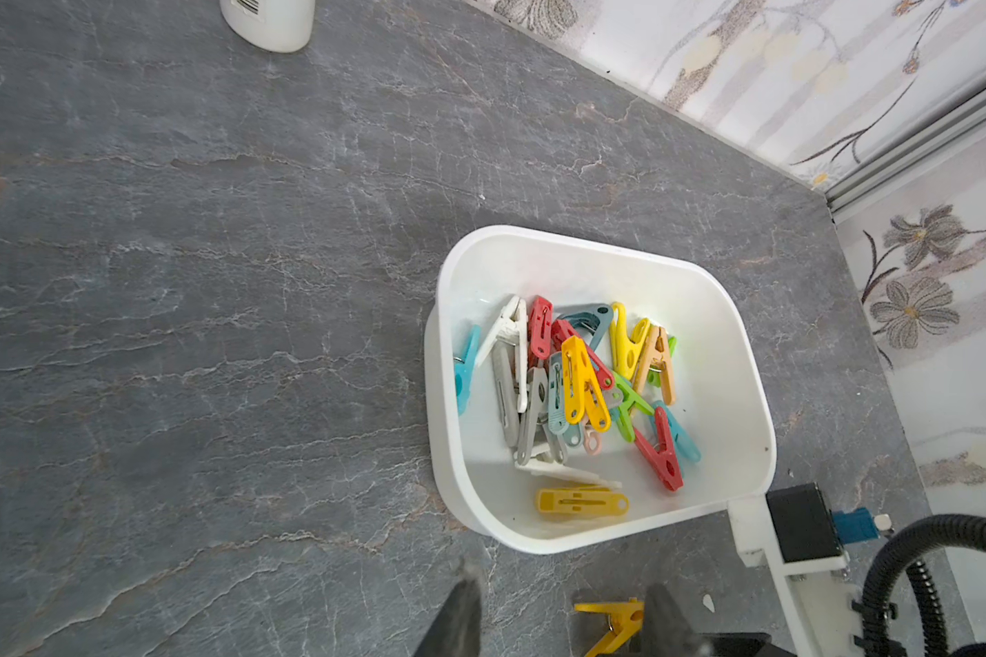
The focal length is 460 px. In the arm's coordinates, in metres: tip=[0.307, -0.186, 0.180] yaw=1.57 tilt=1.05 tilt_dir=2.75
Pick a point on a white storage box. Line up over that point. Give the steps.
White storage box: pixel (733, 374)
Spot straight below the gripper: (360, 591)
Error right in the picture: about 0.234 m
Error up in the picture: about 0.136 m
Picture right, in the arm's axes = (cos(yaw), sin(yaw)) = (cos(1.57), sin(1.57)) = (0.001, 1.000)
Picture up, in the arm's axes = (-sin(yaw), cos(yaw)) = (-1.000, 0.001)
Move = error right * picture right + error up * picture up = 0.234 * (0.001, 1.000) + 0.136 * (-1.000, 0.001) = (-0.136, 0.234) m
Goal = tip + move = (0.307, -0.186) + (-0.136, 0.234) = (0.171, 0.048) m
Length of the move = sqrt((-0.136)^2 + 0.234^2) = 0.271 m
Already lined up (within 0.02 m)? 0.271 >= 0.02, so no
